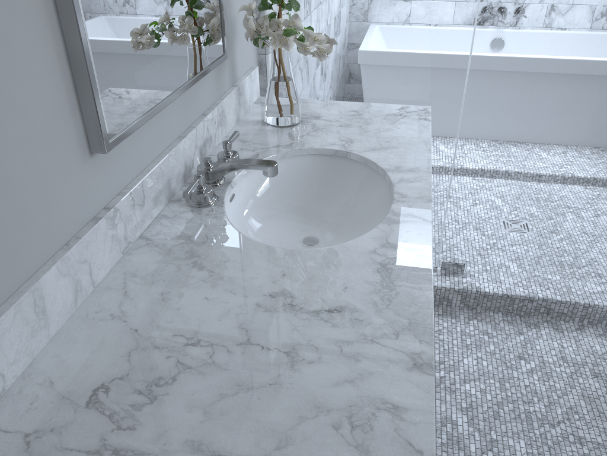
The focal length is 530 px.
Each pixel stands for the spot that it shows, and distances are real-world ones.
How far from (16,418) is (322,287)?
1.72 ft

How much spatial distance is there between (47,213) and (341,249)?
21.7 inches

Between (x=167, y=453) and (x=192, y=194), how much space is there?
67 centimetres

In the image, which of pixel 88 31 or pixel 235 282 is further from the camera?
pixel 235 282

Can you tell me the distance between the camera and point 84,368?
81cm

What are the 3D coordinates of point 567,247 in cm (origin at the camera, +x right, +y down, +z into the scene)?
(189, 14, 376)

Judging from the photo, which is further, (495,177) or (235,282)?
(495,177)

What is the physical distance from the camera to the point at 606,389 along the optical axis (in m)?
1.87

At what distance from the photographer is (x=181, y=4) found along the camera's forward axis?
1.21 meters

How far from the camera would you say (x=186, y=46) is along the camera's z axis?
125 cm

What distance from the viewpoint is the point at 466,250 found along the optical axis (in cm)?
386

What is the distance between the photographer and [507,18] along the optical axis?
516 cm

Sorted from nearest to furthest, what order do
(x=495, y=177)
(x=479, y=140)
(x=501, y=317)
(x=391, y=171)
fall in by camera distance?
(x=391, y=171) → (x=501, y=317) → (x=495, y=177) → (x=479, y=140)

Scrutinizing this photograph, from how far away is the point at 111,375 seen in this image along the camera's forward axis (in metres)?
0.80

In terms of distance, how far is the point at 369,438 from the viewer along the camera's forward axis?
0.70 metres

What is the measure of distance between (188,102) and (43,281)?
678mm

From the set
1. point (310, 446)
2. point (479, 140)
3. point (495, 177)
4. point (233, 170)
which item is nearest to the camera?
point (310, 446)

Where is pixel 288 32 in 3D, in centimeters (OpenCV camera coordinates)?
(-4, -54, 146)

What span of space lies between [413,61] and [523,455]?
154 inches

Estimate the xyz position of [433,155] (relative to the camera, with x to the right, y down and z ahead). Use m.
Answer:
(1.14, -0.63, 4.62)

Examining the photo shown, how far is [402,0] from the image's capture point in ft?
18.1

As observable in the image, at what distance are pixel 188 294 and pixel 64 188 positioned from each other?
0.28 m
